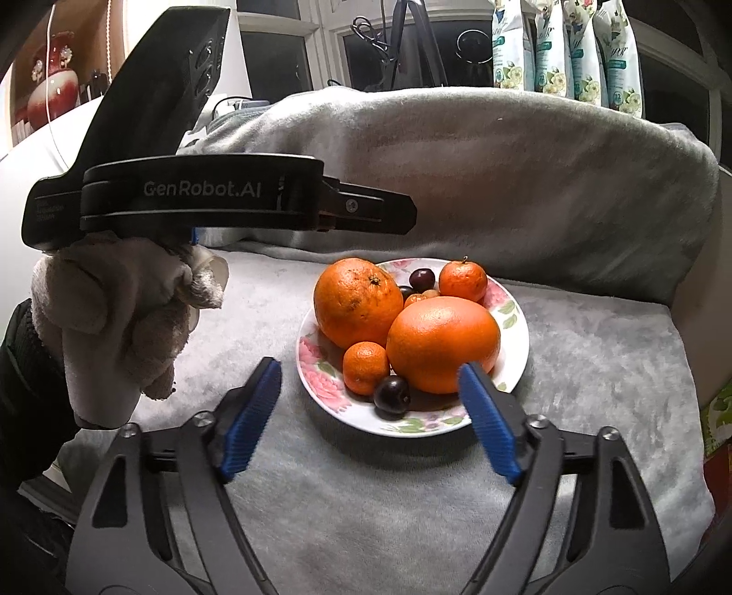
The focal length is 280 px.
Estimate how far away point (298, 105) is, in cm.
27.0
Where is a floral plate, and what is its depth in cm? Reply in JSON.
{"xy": [438, 414], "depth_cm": 15.7}
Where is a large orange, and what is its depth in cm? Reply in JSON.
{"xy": [435, 335], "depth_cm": 15.8}
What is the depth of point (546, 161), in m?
0.194
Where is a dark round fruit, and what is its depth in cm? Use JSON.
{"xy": [392, 399], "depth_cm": 15.8}
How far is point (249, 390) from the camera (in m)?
0.087
